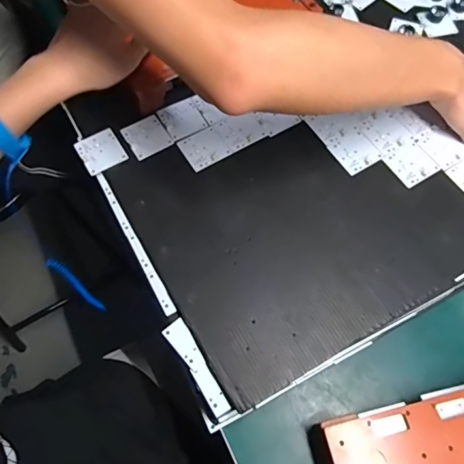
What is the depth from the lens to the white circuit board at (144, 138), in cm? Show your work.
Edges: (129, 146), (164, 128)
Physical span across the view ≈ 4.5 cm
Span in pixels = √((164 - 129)² + (146 - 128)²) = 39 px
Focal length ≈ 430 px
Depth = focal length × physical span / span in pixels = 430 × 4.5 / 39 = 49.6 cm
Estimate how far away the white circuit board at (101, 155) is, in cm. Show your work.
Edges: (82, 160), (119, 141)
Physical span across the view ≈ 4.6 cm
Span in pixels = √((119 - 82)² + (160 - 141)²) = 42 px
Depth = focal length × physical span / span in pixels = 430 × 4.6 / 42 = 47.1 cm
